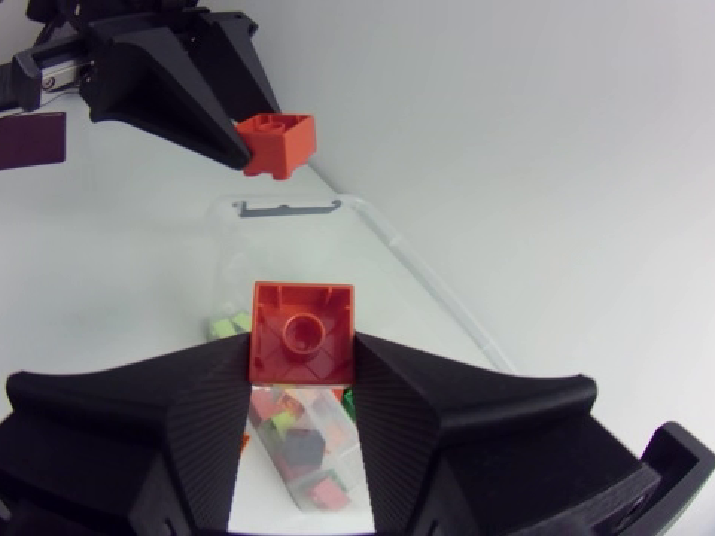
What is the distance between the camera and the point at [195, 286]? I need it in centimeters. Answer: 39.4 cm
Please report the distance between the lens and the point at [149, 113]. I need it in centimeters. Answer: 11.7 cm
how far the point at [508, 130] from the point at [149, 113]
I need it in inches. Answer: 21.0 in
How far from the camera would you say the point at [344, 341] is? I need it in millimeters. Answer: 99 mm
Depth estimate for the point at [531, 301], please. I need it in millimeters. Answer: 523 mm
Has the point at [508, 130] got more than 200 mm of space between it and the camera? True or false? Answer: true
